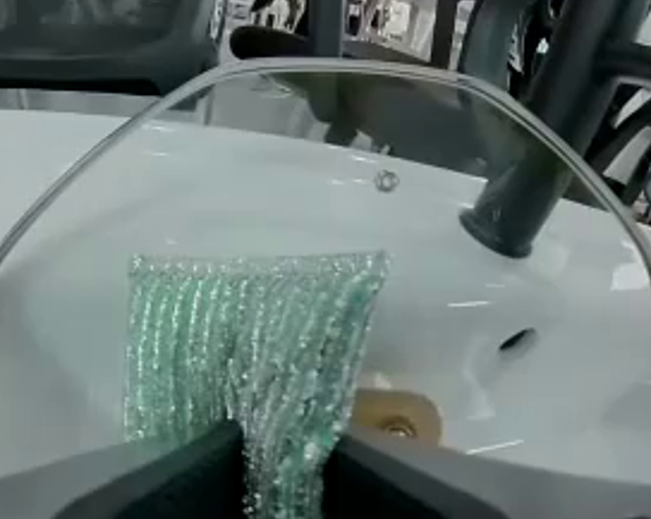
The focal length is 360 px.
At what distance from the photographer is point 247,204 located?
15.8 cm

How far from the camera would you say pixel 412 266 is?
0.168 metres

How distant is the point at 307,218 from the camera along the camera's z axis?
0.542ft

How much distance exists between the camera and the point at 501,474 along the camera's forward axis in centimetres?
7.1

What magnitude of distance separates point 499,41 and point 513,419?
1.483 ft

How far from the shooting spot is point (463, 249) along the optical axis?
0.190 metres

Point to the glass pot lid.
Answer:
(63,273)

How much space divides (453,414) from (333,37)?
502 millimetres

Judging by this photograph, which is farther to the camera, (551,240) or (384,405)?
(551,240)

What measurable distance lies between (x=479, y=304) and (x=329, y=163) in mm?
110

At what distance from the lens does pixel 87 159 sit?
4.09 inches

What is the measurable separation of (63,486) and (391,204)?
18.4 centimetres

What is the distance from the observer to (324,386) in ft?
0.314

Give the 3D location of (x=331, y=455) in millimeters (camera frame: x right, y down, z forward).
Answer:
(3, 52, 89)

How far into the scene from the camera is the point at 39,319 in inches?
3.82

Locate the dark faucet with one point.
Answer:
(556, 96)

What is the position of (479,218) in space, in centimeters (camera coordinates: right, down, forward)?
(8.9, -2.3, 20.2)

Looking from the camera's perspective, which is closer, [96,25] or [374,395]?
[374,395]

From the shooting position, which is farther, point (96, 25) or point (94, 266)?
point (96, 25)
